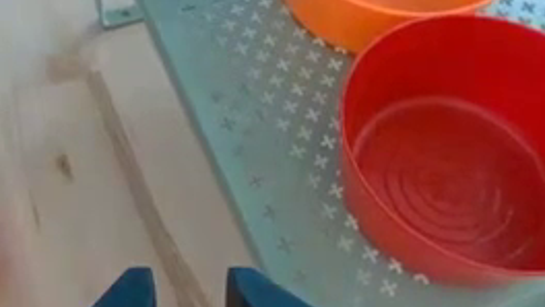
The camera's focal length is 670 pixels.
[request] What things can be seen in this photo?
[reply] A red round container, part of an orange one, a grey-green surface with a pattern, pale wood and two dark gripper tips are in view.
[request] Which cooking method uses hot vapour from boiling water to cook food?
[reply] Steaming
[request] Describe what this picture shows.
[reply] A gripper's dark tips point towards a patterned grey-green surface holding a red and an orange round container, with pale wood alongside.
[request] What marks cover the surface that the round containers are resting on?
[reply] It is covered with rows of small cross shapes.
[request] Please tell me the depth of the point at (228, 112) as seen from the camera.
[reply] 32.5 cm
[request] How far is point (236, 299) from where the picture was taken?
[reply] 9.7 cm
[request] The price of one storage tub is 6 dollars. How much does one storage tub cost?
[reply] One storage tub costs 6 dollars.
